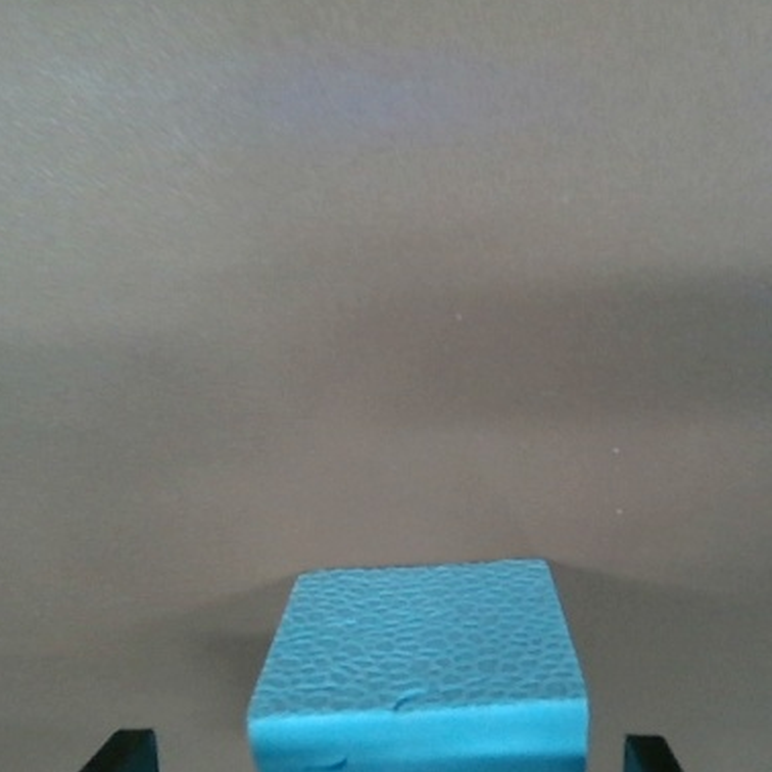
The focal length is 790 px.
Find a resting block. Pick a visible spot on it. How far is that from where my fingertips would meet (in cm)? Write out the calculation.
Where the fingertips would meet: at (398, 752), depth ≈ 16.4 cm
Resting block: at (419, 717), depth ≈ 13.6 cm
Forward = object depth - fingertip depth = 13.6 - 16.4 = -2.8 cm
Right of the fingertips ≈ 0.6 cm
Down from the fingertips ≈ -1.6 cm
Straight-line distance = √(forward² + right² + down²) = √((-2.8)² + 0.6² + (-1.6)²) = 3.3 cm
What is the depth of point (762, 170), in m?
0.16
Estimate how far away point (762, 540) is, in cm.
18.8
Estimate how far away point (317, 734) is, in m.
0.14
